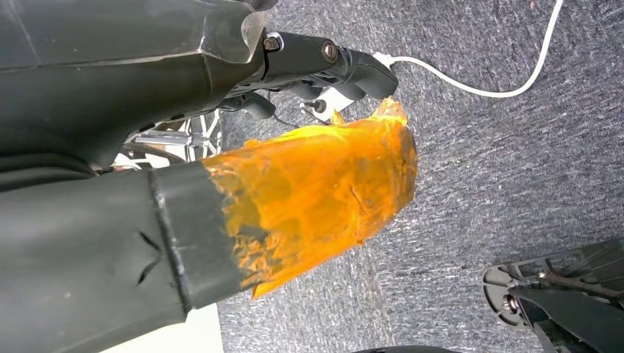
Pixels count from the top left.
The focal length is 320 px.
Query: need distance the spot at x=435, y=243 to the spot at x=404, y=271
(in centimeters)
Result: Approximately 9.5 cm
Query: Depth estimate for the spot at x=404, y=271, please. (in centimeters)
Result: Approximately 65.5 cm
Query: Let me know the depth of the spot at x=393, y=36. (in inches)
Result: Approximately 26.5 in
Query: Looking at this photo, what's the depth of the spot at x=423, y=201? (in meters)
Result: Approximately 0.625 m
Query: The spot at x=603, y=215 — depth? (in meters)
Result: Approximately 0.431 m
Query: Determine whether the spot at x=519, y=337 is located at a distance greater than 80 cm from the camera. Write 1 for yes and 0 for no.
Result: 0
